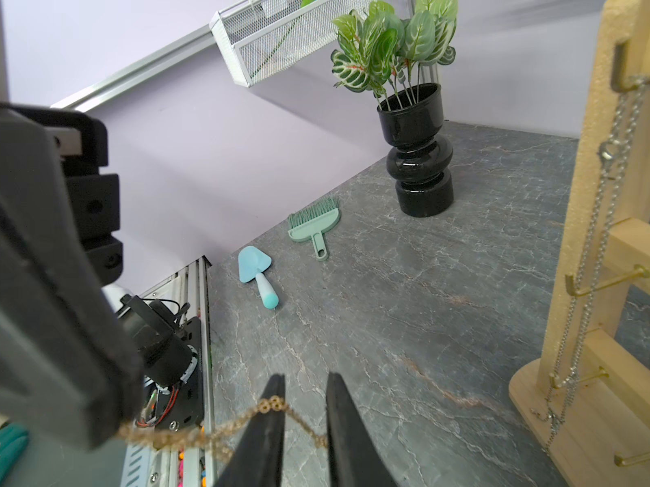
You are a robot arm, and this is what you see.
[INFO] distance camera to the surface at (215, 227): 65.0 centimeters
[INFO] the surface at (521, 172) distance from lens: 48.3 centimeters
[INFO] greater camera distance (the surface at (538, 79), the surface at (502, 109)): The surface at (502, 109)
